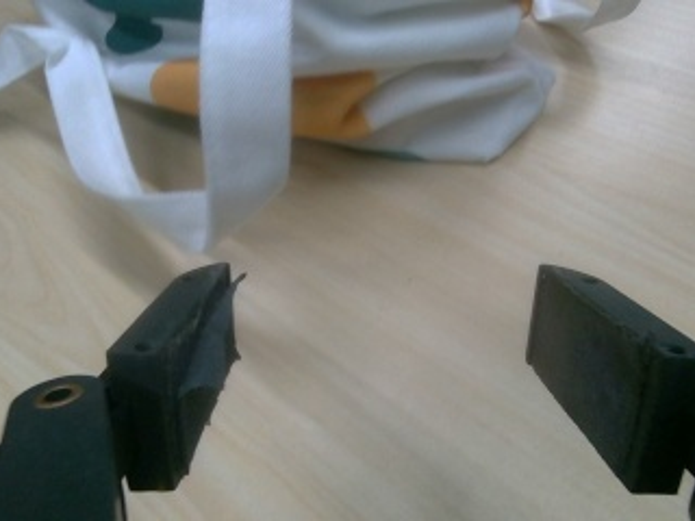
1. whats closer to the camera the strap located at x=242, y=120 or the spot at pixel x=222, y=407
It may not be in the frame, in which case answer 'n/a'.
the strap located at x=242, y=120
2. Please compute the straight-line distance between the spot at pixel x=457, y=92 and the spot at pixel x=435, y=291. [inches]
3.3 inches
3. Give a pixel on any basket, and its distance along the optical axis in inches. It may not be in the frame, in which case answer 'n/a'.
n/a
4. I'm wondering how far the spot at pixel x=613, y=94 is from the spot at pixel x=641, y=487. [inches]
9.5 inches
